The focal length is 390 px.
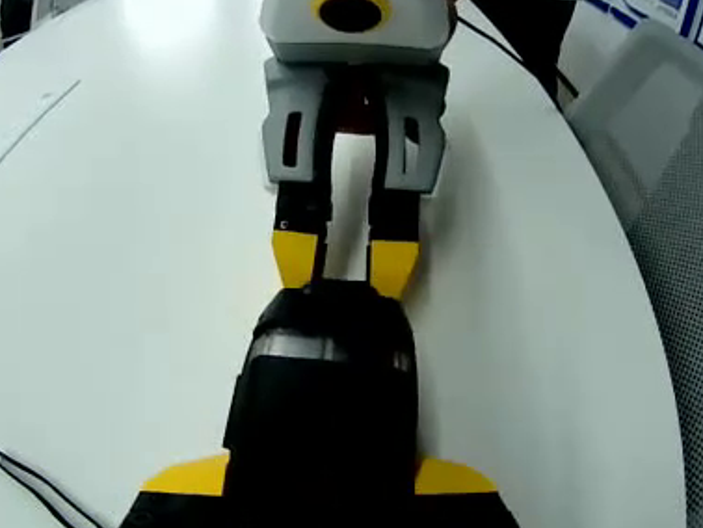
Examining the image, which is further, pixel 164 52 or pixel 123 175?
pixel 164 52

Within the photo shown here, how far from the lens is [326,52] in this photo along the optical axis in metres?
0.156

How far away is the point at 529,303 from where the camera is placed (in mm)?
201

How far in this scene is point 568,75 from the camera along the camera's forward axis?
85.02 inches

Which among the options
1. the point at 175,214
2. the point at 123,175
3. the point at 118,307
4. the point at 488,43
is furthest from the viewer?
the point at 488,43

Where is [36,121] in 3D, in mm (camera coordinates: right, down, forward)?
(-358, -169, 320)

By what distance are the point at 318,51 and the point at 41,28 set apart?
116.8cm

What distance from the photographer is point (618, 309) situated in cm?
20.2

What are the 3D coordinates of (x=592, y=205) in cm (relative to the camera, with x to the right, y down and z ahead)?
(18.6, -4.7, 26.0)

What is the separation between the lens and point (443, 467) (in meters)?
0.092

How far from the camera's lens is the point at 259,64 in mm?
376

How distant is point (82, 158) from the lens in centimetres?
26.7

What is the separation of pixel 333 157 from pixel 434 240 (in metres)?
0.097

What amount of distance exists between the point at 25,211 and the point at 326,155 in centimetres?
24.9

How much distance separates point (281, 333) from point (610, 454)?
17.6 centimetres

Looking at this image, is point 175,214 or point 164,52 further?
point 164,52

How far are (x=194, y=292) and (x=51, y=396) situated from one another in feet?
0.321

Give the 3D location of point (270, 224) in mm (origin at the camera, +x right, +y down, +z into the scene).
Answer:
(-47, -24, 226)

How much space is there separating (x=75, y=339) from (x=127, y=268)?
52mm

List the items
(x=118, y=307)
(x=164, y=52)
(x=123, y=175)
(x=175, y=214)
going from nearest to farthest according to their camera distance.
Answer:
(x=118, y=307)
(x=175, y=214)
(x=123, y=175)
(x=164, y=52)

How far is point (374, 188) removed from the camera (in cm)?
17.1

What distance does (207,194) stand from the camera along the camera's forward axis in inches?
9.46

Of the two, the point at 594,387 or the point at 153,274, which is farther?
the point at 153,274
